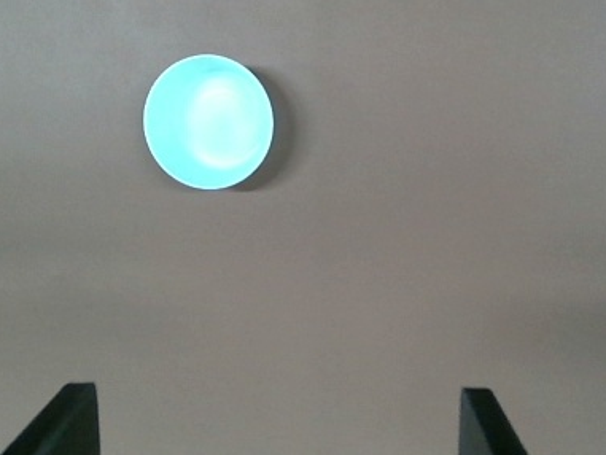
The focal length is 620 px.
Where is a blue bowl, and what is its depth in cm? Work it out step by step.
Location: (210, 123)
Edges: (208, 54), (208, 188)
Apparent size = 188 − 54 = 134 px
Actual size ≈ 12.4 cm
Distance from the camera = focal length × actual size ÷ apparent size = 620 × 12.4 ÷ 134 = 57.4 cm
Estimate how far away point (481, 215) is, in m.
0.574
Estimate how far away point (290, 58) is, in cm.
57.9
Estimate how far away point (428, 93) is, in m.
0.566
